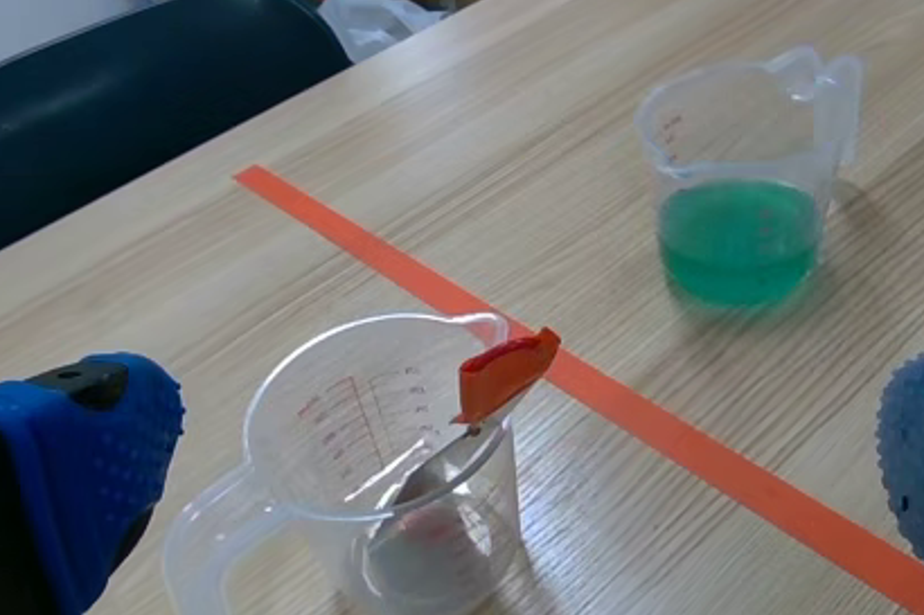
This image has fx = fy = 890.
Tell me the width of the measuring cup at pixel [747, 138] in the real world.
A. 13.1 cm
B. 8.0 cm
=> B. 8.0 cm
